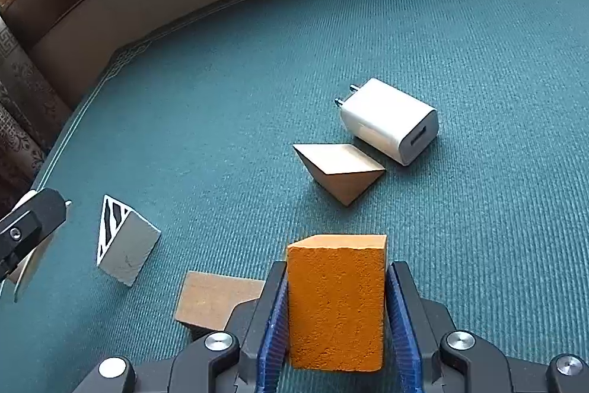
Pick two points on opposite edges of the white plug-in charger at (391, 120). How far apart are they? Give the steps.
Real size ~ 4.8 cm
Edge pixels: (350, 95), (429, 143)
Size in the image = sqrt((429 - 350)**2 + (143 - 95)**2) = 92 px
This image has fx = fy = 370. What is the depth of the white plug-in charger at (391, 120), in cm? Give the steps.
Depth = focal length * real size / size in the image = 370 * 4.8 / 92 = 19.3 cm
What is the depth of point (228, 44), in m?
0.34
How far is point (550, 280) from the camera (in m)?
0.12
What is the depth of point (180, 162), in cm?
24.8
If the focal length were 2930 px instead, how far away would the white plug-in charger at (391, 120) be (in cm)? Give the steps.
Depth = focal length * real size / size in the image = 2930 * 4.8 / 92 = 152.9 cm
